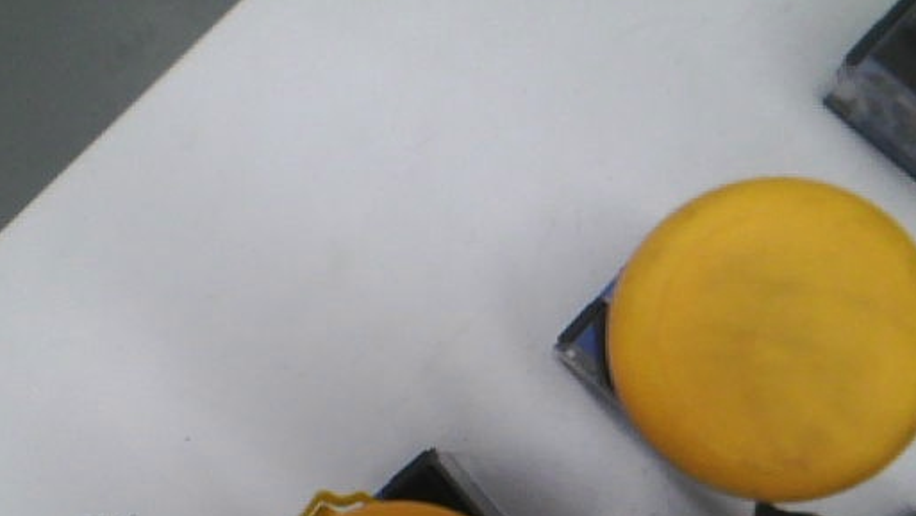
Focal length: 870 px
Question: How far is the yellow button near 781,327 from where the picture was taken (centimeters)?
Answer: 10.1 centimeters

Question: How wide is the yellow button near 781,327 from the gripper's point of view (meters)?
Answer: 0.037 meters

